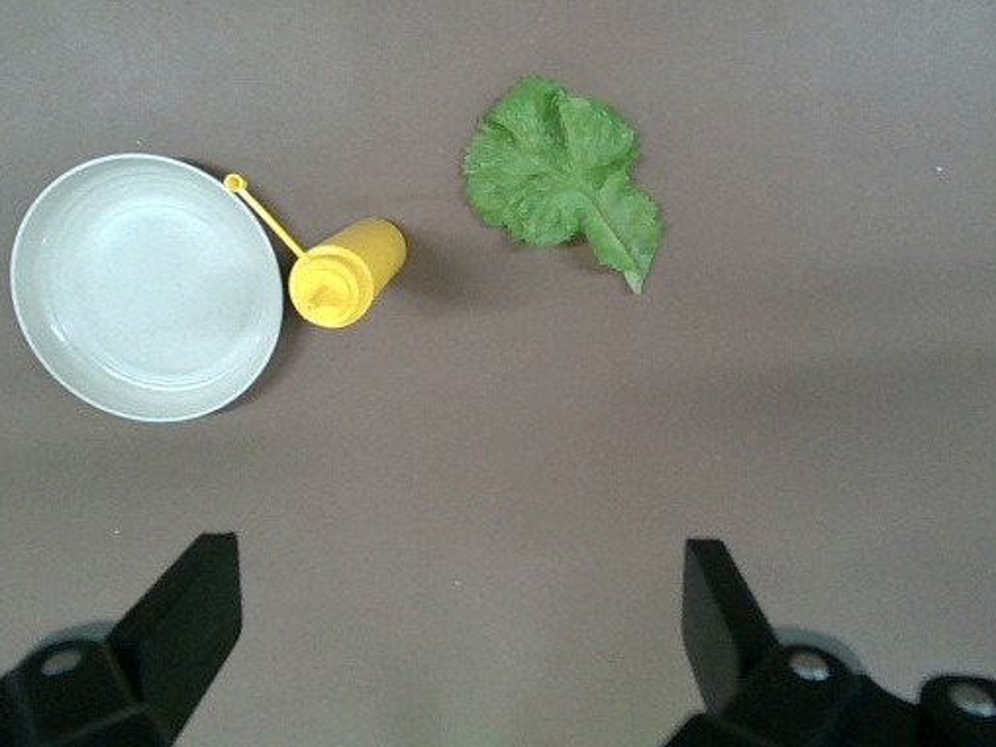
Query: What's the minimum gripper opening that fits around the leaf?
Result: About 14.3 cm
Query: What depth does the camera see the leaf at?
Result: About 53.7 cm
